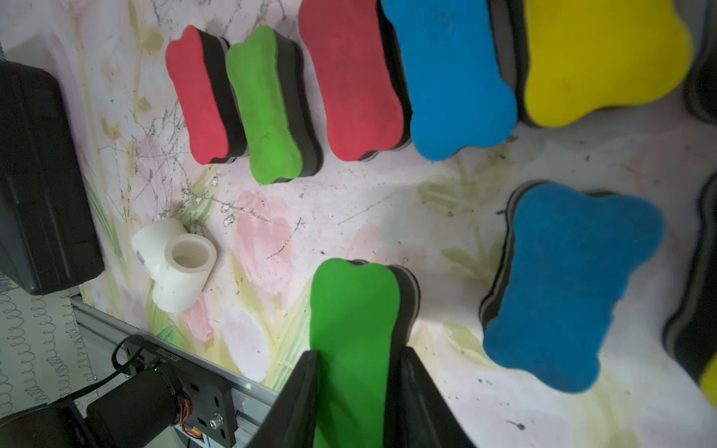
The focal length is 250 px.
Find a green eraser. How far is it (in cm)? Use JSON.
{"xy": [265, 66], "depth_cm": 12.5}
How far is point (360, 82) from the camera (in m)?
0.11
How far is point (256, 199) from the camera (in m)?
0.18
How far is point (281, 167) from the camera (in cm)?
13.4
